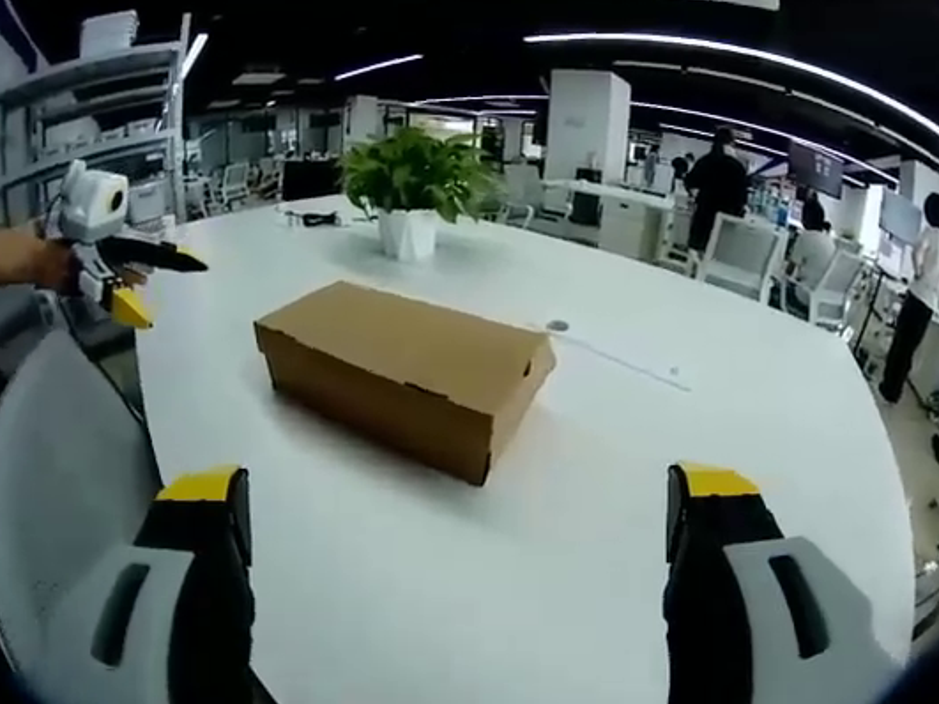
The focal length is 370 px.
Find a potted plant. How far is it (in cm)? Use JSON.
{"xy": [409, 177], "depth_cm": 76.7}
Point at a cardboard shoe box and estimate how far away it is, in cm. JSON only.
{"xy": [437, 381], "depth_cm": 31.3}
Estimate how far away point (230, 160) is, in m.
5.52
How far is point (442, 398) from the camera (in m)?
0.29
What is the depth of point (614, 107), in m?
4.59
